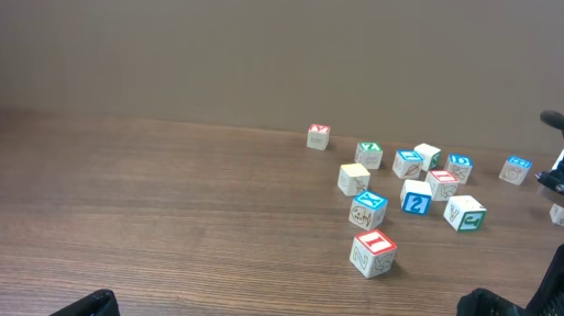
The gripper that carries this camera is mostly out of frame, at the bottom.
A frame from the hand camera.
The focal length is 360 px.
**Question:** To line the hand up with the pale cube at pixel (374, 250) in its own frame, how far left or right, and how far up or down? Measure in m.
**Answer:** You'd move 0.07 meters right and 0.13 meters down.

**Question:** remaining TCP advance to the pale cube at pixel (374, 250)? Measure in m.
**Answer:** 0.20 meters ahead.

